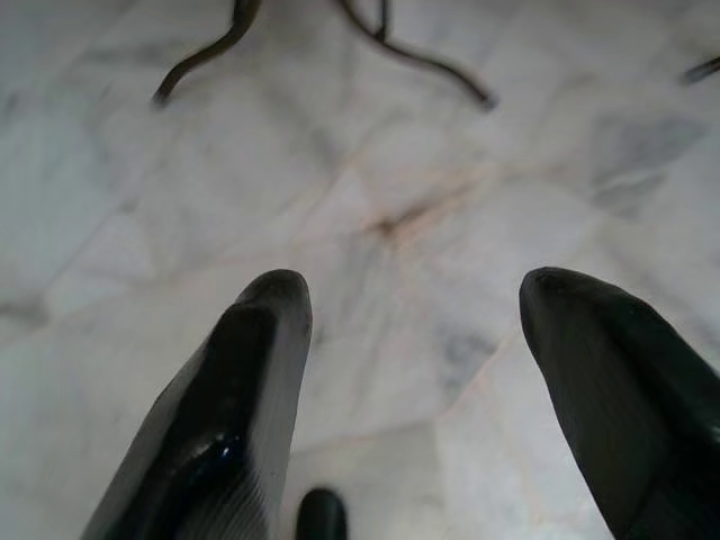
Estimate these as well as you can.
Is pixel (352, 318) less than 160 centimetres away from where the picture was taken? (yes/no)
Yes.
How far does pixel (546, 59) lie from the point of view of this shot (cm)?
86.8 centimetres.
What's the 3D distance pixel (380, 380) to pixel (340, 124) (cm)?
47.4 centimetres.
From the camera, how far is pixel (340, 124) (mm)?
849 millimetres.
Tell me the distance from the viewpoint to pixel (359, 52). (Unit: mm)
894 millimetres.
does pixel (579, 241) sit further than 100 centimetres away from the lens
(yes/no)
No.
